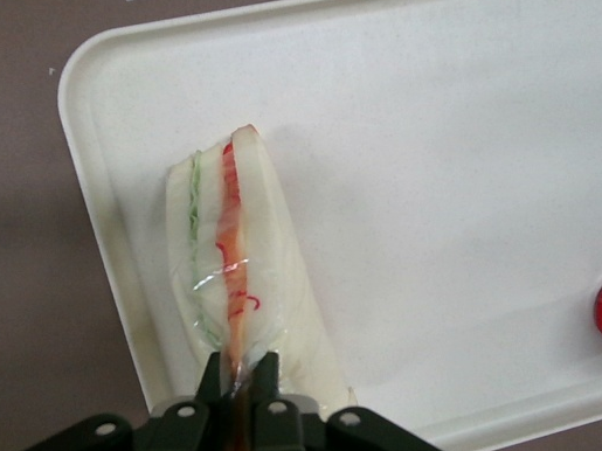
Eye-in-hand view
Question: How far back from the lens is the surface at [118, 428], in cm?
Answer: Its depth is about 11.0 cm.

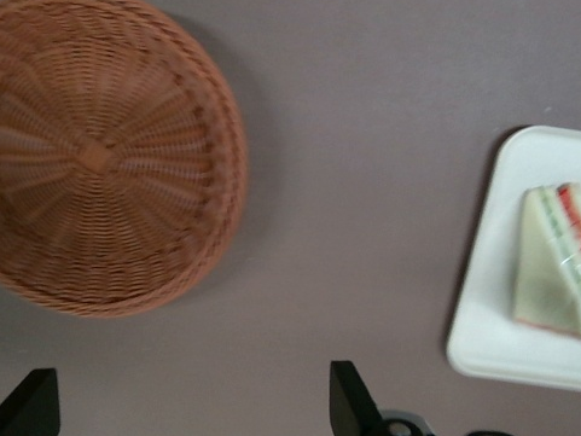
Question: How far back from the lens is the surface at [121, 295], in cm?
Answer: Its depth is about 44.2 cm.

